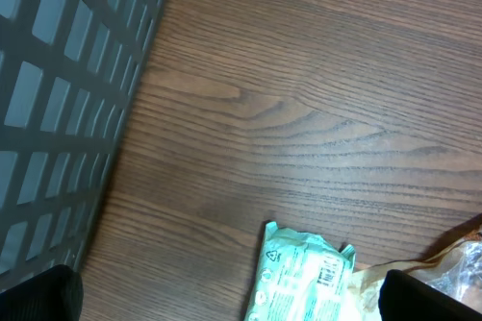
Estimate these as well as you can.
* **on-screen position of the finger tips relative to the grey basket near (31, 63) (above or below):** below
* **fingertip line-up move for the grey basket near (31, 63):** 3.0 inches left, then 2.3 inches up
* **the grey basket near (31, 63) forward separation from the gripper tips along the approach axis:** 2.2 inches
